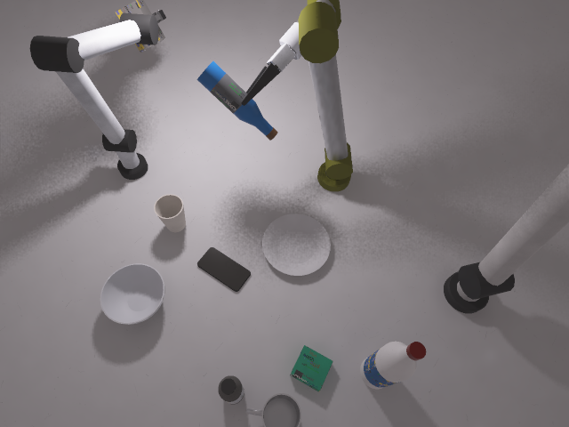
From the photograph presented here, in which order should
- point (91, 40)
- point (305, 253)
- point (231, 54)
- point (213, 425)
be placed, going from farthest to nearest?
point (231, 54)
point (305, 253)
point (213, 425)
point (91, 40)

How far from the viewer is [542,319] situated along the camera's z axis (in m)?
1.018

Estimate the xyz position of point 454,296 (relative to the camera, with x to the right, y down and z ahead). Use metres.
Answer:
(0.455, 0.222, 1.003)

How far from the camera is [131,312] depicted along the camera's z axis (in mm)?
973

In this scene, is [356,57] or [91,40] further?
[356,57]

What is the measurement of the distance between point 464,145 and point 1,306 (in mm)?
1489

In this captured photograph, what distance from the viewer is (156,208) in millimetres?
1026

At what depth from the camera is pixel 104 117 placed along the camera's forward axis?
3.105 feet

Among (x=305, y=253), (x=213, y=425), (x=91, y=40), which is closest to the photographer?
(x=91, y=40)

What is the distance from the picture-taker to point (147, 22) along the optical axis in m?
0.890

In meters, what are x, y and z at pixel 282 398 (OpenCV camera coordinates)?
(-0.005, 0.438, 0.891)

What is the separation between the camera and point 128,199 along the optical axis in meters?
1.148

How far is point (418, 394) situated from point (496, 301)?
352mm

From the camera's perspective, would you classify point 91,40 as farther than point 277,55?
No

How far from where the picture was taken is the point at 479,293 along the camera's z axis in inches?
35.31

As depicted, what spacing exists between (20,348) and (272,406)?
635 millimetres

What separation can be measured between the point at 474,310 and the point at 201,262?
0.745 m

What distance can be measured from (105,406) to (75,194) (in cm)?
62.0

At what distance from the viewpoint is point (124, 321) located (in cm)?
93.3

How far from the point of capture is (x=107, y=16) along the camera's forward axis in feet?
5.217

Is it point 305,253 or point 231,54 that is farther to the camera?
point 231,54

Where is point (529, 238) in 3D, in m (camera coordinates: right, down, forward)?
(0.485, 0.050, 0.742)

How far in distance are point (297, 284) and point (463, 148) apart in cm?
77.7
